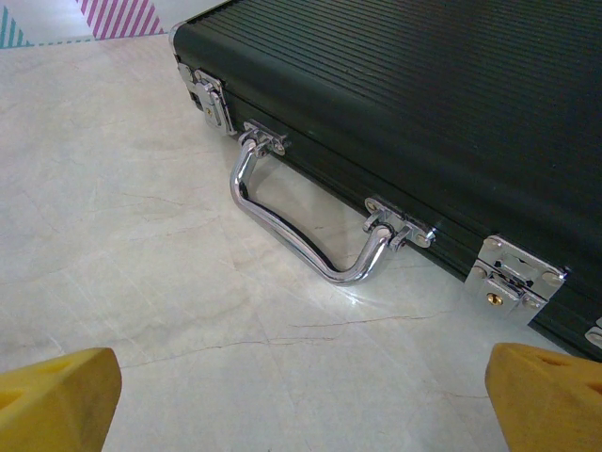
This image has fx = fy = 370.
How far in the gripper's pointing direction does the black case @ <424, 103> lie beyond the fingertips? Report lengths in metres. 0.095 meters
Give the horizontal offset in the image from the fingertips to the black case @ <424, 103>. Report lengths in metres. 0.052 meters right
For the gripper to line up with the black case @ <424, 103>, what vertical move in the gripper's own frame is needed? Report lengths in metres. 0.051 meters up
